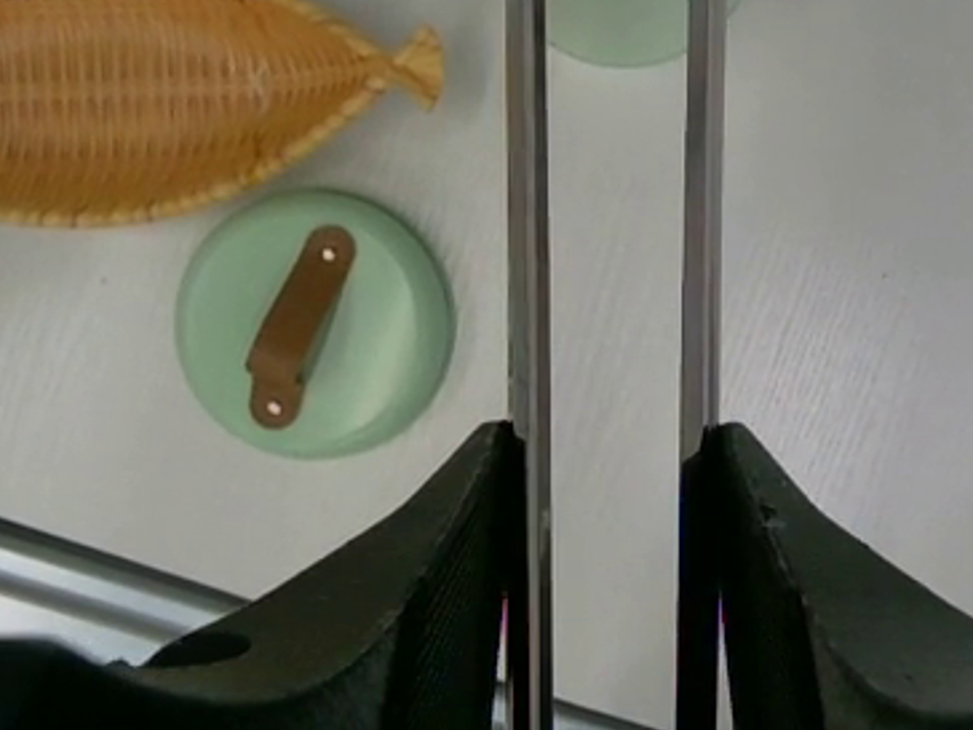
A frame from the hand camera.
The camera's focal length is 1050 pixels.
Sideways, where's the orange leaf-shaped dish @ <22, 81> compared to the fingertips (centimeters)?
Left 23.9 centimetres.
Quick sanity check: is the green lid closer than 60 centimetres to the end effector tips?
Yes.
How far must I push the gripper forward so the fingertips line up with the orange leaf-shaped dish @ <22, 81> (centimeters)?
24.9 centimetres.
